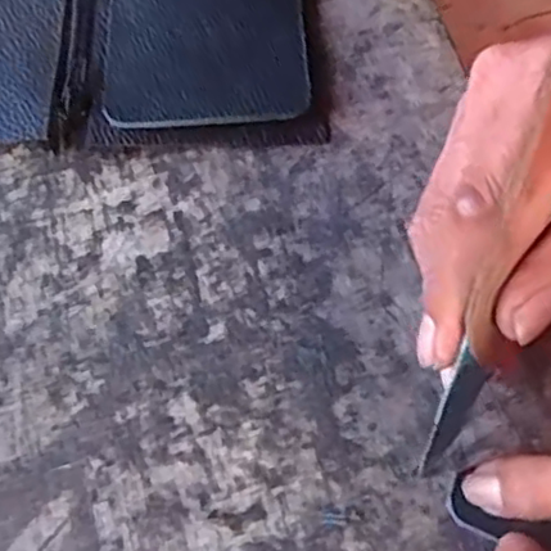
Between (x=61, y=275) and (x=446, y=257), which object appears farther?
(x=61, y=275)

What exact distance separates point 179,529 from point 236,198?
0.115 metres

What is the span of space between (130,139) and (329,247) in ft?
0.279

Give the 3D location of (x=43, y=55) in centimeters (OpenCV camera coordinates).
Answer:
(-9.3, -8.8, 30.6)

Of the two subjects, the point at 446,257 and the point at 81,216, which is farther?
the point at 81,216

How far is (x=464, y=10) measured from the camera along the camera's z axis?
5.024ft

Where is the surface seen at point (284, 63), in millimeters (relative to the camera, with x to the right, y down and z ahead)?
(3, -83, 300)

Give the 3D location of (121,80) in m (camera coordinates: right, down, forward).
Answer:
(-0.060, -0.076, 0.297)

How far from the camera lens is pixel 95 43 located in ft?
1.004

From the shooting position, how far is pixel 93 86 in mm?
296

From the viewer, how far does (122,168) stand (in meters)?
0.289

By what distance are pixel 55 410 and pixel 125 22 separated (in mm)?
159

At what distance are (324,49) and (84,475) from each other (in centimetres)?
18.8

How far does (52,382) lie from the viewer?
254 millimetres

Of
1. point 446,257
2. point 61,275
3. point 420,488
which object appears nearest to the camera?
point 446,257

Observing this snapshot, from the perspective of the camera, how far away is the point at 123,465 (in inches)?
9.53

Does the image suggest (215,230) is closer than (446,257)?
No

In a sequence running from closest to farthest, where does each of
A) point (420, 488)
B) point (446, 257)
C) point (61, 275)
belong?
point (446, 257) → point (420, 488) → point (61, 275)

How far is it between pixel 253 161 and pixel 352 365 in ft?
0.283

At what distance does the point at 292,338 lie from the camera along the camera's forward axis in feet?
0.853

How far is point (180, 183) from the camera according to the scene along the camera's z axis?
0.287 meters

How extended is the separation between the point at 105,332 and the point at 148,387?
2.5cm

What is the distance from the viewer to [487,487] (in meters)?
0.227
